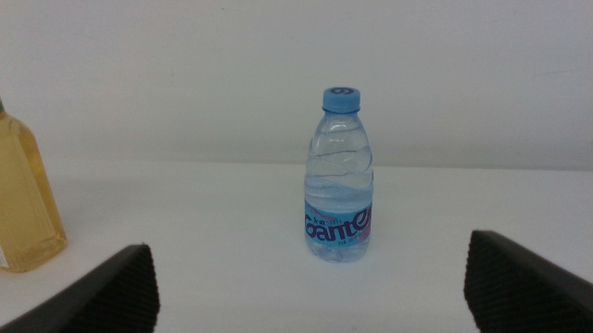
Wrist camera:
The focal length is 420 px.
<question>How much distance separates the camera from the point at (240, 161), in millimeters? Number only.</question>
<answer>671</answer>
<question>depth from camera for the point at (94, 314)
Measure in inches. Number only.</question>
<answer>3.7</answer>
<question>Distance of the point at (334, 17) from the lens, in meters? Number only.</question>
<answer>0.564</answer>
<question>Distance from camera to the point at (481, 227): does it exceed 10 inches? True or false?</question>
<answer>true</answer>
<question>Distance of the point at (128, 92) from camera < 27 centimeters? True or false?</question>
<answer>false</answer>
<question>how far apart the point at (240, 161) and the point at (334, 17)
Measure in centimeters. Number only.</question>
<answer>26.0</answer>
